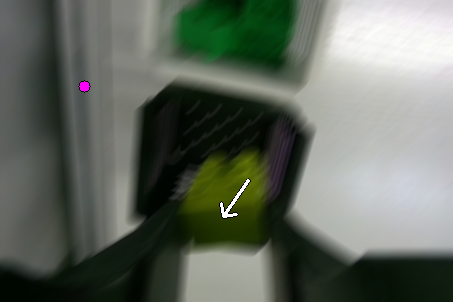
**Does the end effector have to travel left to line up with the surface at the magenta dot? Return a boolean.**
true

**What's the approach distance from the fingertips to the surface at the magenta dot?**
Approximately 16.9 cm.

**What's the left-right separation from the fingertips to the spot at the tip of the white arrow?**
Maybe 0.1 cm to the left.

